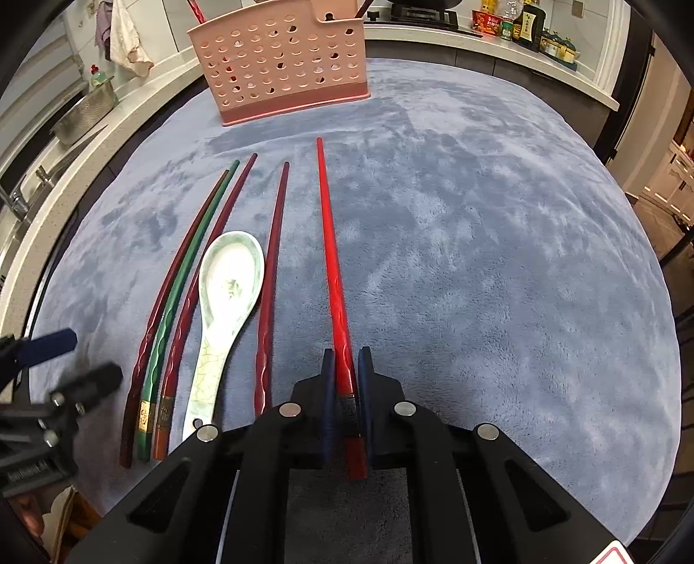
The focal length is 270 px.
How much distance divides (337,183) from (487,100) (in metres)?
0.254

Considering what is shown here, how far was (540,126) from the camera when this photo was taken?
0.215m

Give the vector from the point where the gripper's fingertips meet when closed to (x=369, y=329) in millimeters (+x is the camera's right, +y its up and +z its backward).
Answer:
(9, 18, 0)

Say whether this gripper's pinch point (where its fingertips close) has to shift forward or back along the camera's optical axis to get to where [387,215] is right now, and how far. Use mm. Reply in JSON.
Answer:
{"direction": "forward", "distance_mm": 31}

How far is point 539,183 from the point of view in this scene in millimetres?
166

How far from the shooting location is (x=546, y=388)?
0.341 ft

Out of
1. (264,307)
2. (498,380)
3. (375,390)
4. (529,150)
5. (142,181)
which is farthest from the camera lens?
(142,181)

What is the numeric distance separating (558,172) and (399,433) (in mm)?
254

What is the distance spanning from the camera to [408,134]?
200mm

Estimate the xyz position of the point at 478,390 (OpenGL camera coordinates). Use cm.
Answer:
(6.1, -4.6, -11.0)

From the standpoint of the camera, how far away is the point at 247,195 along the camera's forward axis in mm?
184

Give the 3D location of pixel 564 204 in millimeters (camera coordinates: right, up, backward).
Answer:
(173, 69, -156)

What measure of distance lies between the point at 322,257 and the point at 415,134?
0.145 meters

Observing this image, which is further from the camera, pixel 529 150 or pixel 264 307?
pixel 529 150

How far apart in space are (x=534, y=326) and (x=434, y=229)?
0.081 metres

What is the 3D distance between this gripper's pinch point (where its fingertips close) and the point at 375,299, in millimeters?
36

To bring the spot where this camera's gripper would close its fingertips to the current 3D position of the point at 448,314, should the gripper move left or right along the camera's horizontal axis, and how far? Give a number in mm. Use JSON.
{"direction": "right", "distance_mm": 49}

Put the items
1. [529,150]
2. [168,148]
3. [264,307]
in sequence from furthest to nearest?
1. [168,148]
2. [529,150]
3. [264,307]

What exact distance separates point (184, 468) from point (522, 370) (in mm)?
145

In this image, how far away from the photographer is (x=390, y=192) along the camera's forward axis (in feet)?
0.555

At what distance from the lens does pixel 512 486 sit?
4.3cm

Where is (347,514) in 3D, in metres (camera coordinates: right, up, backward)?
(0.000, -0.099, -0.089)

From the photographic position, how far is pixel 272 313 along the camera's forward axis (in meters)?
0.137

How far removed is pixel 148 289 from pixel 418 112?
287mm

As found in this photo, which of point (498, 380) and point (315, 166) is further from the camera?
point (315, 166)

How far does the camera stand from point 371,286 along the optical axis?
14.0 centimetres
